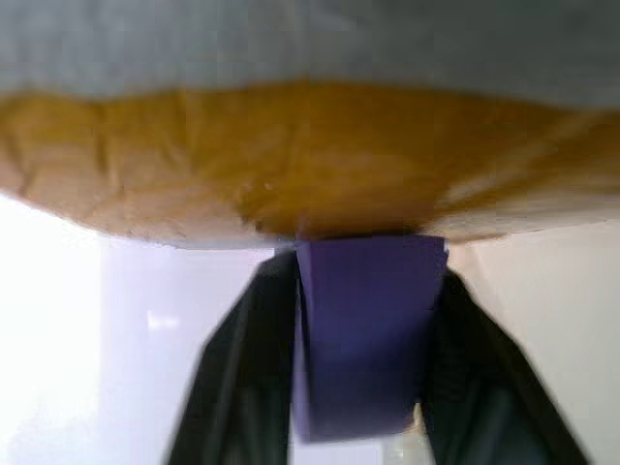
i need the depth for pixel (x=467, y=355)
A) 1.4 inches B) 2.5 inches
B
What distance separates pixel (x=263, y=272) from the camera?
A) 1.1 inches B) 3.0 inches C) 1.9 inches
B
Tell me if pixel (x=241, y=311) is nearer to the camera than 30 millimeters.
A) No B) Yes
A
